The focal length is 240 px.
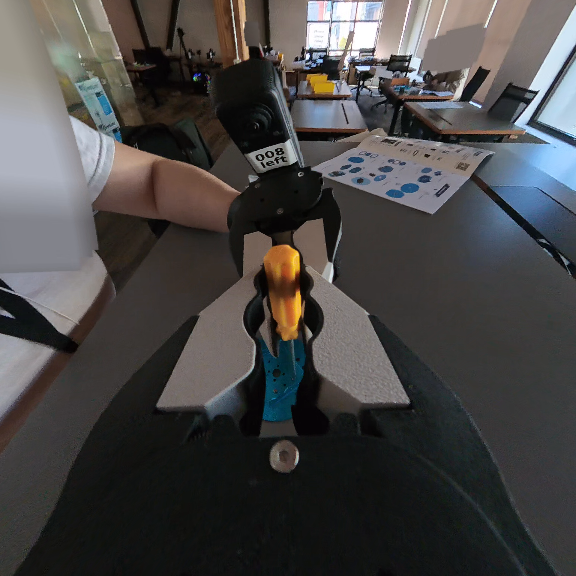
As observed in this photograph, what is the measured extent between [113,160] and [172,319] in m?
0.244

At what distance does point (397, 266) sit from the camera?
33.2cm

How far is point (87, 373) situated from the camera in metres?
0.229

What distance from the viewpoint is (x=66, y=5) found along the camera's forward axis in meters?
2.319

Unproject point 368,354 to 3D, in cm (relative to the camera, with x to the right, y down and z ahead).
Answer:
(2.6, 2.1, 7.8)

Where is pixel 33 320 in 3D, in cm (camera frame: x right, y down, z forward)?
(-24.2, 3.1, 22.9)

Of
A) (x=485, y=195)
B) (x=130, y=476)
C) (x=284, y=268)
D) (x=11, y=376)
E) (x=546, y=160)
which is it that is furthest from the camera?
(x=546, y=160)

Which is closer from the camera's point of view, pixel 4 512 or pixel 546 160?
pixel 4 512

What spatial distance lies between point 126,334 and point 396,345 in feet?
0.903

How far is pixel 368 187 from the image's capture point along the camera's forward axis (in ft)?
1.642

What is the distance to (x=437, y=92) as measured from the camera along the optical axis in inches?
133.12

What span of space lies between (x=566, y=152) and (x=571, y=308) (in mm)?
2650

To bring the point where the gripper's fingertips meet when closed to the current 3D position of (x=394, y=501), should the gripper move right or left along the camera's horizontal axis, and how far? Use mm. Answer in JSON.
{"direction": "right", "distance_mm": 21}

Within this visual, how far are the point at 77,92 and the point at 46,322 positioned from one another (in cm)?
357.2

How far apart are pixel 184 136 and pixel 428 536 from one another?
6.464 feet

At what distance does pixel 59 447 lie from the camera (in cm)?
18.8

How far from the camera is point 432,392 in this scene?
0.219 feet

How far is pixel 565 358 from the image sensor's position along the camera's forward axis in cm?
23.9

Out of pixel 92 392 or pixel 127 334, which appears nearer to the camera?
pixel 92 392

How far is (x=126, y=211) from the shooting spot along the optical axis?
1.254 feet

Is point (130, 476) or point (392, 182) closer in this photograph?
point (130, 476)

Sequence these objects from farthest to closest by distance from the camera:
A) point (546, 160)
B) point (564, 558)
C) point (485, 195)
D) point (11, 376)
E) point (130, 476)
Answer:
1. point (546, 160)
2. point (485, 195)
3. point (11, 376)
4. point (564, 558)
5. point (130, 476)

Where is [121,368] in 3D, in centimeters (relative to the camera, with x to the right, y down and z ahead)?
(-16.0, 7.8, 23.2)

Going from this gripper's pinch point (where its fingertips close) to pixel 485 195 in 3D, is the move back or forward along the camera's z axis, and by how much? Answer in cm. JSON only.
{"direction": "forward", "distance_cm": 31.6}

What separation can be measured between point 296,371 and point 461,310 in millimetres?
209

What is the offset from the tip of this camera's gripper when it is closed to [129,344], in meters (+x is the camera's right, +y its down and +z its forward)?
(-0.163, 0.072, 0.097)

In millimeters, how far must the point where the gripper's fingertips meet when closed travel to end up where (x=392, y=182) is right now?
471
